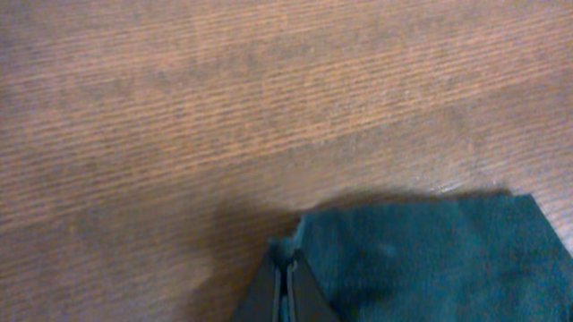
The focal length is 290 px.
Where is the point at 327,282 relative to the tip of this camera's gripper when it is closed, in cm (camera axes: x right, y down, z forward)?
(1.5, 0.8, 0.6)

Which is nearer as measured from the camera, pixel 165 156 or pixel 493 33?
pixel 165 156

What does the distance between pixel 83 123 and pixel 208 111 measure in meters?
0.04

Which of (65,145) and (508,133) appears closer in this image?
(65,145)

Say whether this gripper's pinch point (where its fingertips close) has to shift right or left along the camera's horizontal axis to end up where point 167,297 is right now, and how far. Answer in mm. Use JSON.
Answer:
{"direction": "left", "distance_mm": 39}

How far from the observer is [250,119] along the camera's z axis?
0.11 m

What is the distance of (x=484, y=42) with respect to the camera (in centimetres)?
12.9

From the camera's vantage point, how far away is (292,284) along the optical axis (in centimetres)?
6.9

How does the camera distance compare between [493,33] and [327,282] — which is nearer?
[327,282]

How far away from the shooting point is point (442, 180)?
0.12 metres

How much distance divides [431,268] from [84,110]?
0.14 metres

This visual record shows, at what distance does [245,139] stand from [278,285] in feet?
0.18

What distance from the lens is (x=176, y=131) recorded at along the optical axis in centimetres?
10.6

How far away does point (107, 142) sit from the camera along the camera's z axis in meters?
0.10

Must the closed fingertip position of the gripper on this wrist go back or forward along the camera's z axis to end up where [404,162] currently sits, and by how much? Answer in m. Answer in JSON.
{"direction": "forward", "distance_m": 0.019}

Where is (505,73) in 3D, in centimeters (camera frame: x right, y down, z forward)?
(9.6, -3.9, 12.7)

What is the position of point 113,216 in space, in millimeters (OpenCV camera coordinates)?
(-60, 19, 99)

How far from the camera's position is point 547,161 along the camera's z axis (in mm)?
122

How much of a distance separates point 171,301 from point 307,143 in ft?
0.24

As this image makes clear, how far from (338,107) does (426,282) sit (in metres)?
0.07

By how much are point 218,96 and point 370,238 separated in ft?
0.25

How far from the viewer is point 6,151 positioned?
0.10 m

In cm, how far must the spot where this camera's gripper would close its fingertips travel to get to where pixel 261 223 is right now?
1.7

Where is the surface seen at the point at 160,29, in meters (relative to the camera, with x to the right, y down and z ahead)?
(-0.049, -0.051, 0.112)

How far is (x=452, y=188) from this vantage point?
0.12m
